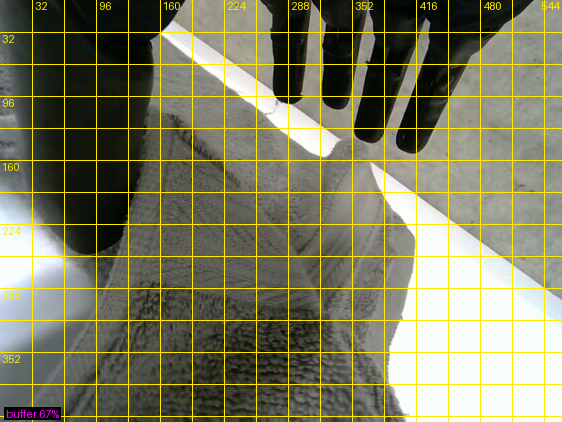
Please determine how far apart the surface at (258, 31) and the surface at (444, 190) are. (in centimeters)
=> 46.9 cm
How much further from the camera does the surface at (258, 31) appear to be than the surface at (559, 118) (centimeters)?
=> 17.7 cm
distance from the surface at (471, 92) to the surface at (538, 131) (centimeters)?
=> 11.4 cm
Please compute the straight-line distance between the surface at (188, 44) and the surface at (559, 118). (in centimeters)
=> 65.2 cm
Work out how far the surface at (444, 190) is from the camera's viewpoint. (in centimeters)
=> 59.8 cm
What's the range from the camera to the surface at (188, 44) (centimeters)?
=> 68.5 cm
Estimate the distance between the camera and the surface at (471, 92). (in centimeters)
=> 55.2 cm
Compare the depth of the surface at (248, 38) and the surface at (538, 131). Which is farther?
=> the surface at (248, 38)
